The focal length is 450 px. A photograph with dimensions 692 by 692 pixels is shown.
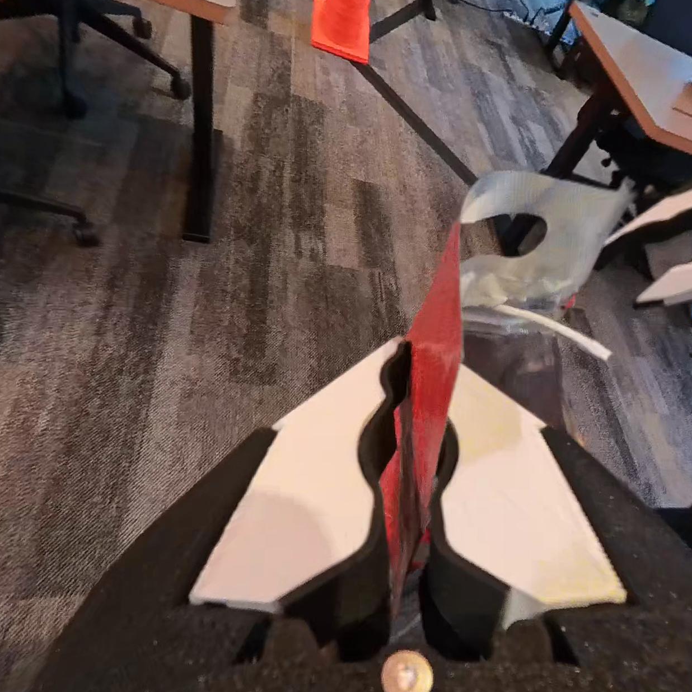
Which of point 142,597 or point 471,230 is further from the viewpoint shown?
point 471,230

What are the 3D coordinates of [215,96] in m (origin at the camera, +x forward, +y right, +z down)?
(1.997, -0.486, -0.970)

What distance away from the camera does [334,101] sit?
2235 millimetres

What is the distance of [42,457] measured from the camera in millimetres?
1061

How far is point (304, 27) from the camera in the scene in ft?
8.40

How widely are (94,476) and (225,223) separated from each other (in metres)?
0.89

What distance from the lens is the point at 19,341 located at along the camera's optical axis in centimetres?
120.5

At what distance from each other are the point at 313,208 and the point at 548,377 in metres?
1.17

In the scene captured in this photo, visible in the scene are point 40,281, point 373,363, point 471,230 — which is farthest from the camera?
point 471,230

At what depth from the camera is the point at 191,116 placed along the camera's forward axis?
73.89 inches

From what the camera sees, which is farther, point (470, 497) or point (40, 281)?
point (40, 281)

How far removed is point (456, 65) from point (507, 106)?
16.53 inches

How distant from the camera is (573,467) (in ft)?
0.25

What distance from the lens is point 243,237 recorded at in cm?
158.7

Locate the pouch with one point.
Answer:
(530, 247)

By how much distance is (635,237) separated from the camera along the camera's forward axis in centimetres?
27.6

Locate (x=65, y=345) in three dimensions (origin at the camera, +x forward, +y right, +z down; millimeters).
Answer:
(1225, -663, 10)

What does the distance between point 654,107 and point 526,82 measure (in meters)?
2.24
